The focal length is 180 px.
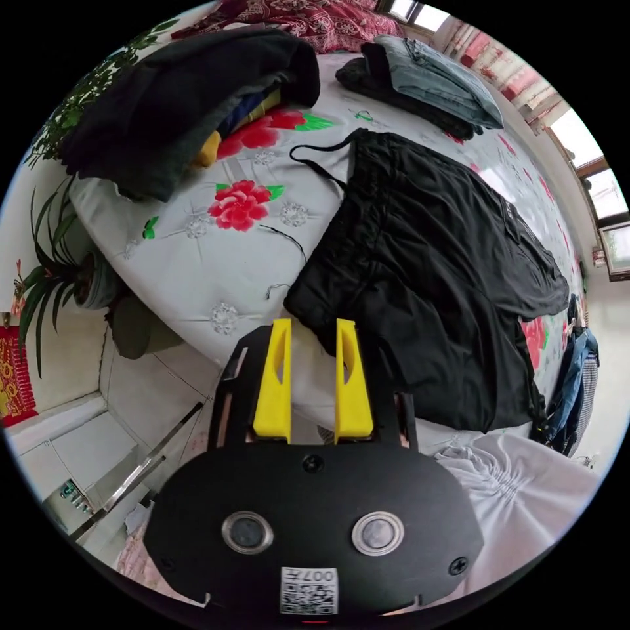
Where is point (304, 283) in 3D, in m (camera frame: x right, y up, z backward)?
(-0.015, 0.043, -0.218)

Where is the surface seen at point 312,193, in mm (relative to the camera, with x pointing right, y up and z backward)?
(-6, 186, -237)

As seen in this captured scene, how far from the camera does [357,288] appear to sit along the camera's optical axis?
225 mm

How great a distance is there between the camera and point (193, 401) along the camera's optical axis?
3.438ft

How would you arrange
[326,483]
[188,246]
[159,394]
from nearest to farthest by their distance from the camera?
[326,483] → [188,246] → [159,394]

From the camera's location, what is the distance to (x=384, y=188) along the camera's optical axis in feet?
0.796

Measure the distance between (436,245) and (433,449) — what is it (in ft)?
1.200

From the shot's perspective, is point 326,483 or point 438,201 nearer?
point 326,483

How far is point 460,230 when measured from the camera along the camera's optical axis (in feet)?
0.825

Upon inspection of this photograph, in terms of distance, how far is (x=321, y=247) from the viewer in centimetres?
22.9

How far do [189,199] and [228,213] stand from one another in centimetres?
8.6

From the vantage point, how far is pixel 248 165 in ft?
0.742

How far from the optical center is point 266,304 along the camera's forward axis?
0.219 m

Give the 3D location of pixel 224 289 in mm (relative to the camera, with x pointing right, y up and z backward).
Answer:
(-116, 38, -214)

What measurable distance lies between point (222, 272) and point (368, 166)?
0.924ft

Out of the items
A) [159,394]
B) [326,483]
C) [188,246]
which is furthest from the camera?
[159,394]

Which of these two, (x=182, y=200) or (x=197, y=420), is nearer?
(x=182, y=200)

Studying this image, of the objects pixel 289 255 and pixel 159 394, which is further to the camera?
pixel 159 394

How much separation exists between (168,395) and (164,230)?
4.529ft

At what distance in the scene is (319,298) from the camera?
0.217 metres

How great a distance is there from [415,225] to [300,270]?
20.0 centimetres

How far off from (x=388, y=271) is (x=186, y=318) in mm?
281

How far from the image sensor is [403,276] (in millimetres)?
238
